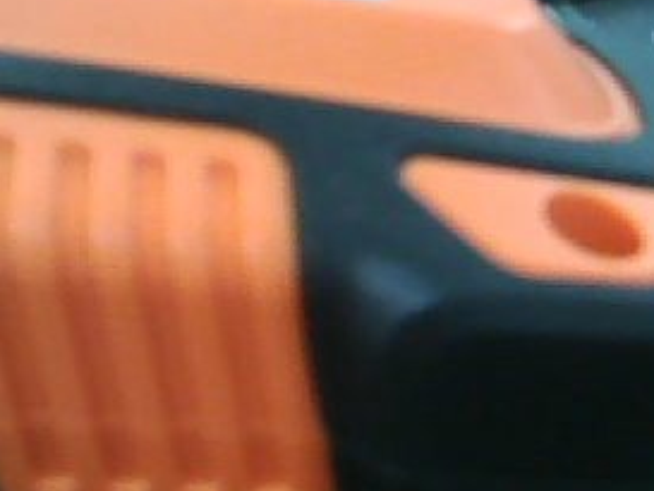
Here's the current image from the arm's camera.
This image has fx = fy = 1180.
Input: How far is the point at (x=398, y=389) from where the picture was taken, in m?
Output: I'd estimate 0.063 m.
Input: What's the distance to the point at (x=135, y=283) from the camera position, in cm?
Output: Its depth is about 6.2 cm.
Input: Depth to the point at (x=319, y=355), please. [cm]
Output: Roughly 6.4 cm from the viewpoint.
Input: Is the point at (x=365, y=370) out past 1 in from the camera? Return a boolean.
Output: True
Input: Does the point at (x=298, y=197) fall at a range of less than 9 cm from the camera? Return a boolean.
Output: True
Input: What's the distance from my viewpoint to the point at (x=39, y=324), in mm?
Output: Depth: 62 mm.
